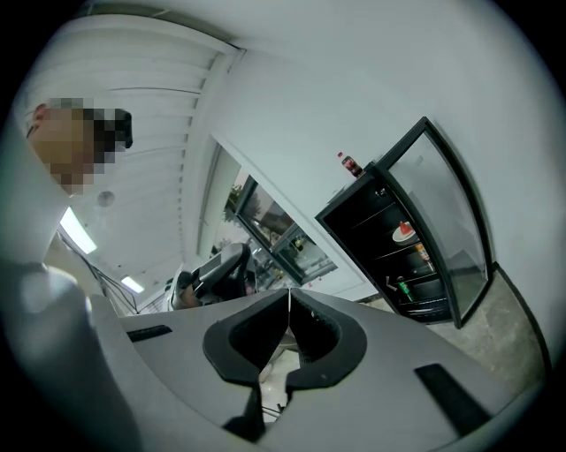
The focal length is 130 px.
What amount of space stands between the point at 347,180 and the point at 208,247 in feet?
10.521

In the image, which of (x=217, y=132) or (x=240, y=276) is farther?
(x=217, y=132)

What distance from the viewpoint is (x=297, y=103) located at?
0.780 metres

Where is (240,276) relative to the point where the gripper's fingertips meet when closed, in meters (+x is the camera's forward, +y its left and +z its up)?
(0.082, 0.068, -0.024)

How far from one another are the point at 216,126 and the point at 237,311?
1.858 meters

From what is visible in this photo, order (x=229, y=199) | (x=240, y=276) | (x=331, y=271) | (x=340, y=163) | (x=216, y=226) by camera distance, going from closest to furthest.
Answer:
(x=240, y=276), (x=340, y=163), (x=331, y=271), (x=229, y=199), (x=216, y=226)

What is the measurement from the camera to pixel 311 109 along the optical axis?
2.485 feet

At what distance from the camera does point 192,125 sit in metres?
1.304

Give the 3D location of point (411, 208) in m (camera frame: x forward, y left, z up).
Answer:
(0.359, -0.418, 0.059)

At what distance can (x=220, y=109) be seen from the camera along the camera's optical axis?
1.104 metres

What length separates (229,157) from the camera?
1.566m

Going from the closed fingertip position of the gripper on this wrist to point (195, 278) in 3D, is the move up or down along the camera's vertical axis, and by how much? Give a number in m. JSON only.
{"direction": "down", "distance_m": 0.028}

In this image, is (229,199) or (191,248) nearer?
(229,199)

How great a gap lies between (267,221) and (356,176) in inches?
52.37

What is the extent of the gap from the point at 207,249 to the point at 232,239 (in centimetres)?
120.0

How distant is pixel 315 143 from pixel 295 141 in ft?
0.519

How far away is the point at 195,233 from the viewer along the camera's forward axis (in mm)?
2694

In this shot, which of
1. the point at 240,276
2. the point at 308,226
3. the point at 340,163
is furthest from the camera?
the point at 308,226

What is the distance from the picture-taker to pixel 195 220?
7.881 feet

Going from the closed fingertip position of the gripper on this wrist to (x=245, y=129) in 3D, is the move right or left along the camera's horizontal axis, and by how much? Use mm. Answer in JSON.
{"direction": "left", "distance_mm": 410}

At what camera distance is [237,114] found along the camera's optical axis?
1041 millimetres

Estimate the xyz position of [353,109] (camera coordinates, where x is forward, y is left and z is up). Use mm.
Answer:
(629, -403, 739)

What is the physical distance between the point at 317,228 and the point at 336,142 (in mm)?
670

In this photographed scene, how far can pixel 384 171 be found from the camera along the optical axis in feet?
1.121

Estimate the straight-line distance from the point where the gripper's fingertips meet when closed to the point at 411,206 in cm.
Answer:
50.3

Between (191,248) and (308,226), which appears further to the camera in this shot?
(191,248)

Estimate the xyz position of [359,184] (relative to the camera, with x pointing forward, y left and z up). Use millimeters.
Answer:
(456, -264, 155)
